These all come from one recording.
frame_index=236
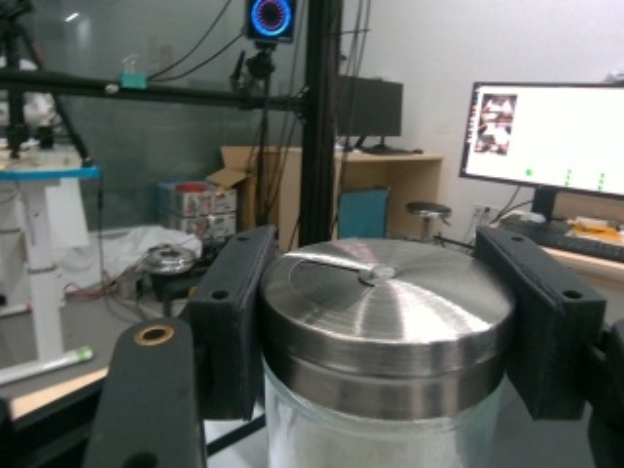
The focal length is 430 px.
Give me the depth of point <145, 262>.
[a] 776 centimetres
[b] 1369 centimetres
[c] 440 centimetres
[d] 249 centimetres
[d]

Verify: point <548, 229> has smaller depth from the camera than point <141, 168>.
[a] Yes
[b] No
[a]

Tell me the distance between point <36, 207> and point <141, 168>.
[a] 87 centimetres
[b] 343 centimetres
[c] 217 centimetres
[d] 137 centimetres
[c]

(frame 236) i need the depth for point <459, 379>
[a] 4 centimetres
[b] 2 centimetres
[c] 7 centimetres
[c]

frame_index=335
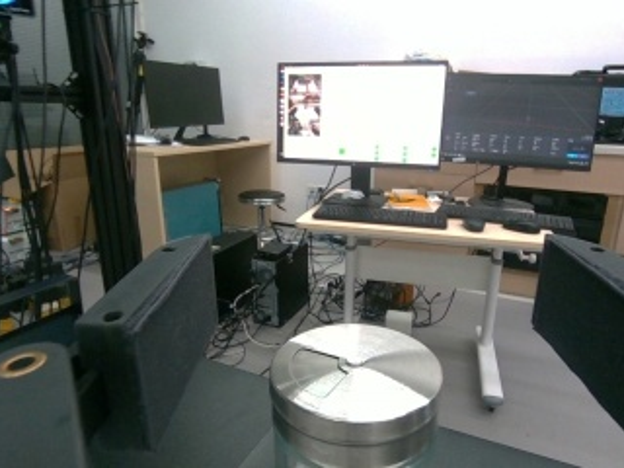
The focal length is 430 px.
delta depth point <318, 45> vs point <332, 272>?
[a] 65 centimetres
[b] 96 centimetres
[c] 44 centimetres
[c]

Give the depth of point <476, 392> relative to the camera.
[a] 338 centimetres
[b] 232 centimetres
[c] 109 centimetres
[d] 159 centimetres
[d]

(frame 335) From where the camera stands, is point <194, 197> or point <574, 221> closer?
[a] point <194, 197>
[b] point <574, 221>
[b]

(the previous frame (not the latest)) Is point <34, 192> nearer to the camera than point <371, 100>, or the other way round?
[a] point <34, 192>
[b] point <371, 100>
[a]

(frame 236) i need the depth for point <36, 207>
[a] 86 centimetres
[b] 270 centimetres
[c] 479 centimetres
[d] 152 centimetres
[d]

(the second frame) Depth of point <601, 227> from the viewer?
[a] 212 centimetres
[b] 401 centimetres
[a]

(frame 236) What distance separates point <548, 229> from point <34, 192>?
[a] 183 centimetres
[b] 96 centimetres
[a]

